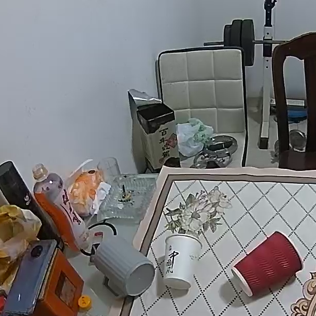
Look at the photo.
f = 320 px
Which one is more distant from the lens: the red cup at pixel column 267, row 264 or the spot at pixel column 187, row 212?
spot at pixel column 187, row 212
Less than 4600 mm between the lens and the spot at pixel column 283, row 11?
Yes
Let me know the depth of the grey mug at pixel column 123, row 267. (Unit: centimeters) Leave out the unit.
55.5
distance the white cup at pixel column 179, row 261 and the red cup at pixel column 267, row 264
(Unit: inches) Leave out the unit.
6.3
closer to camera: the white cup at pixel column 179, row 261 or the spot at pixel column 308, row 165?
white cup at pixel column 179, row 261
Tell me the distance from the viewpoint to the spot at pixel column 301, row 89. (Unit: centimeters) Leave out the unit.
230.1
